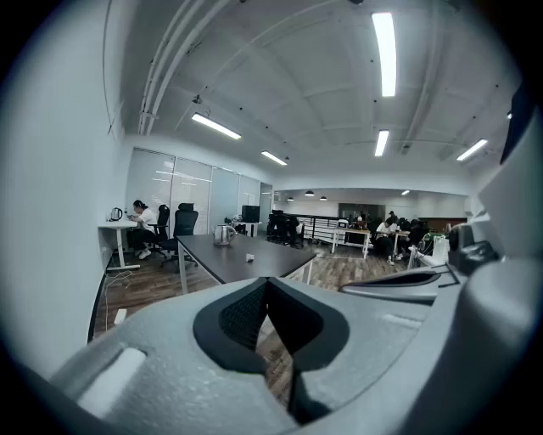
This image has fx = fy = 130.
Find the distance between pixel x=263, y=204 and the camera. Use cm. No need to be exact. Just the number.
562
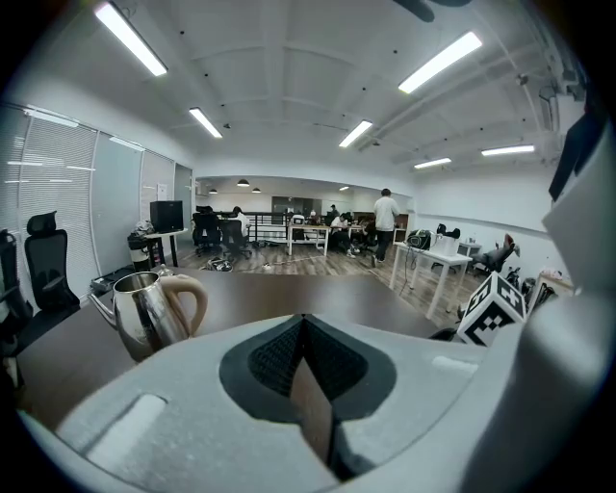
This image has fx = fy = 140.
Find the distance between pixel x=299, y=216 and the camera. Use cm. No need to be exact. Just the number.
352
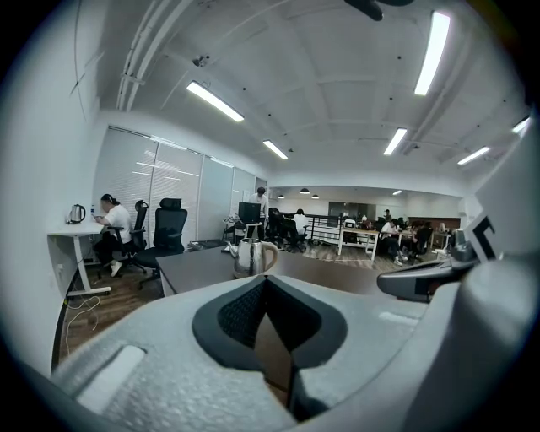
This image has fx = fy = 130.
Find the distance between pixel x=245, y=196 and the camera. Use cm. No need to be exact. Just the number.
432
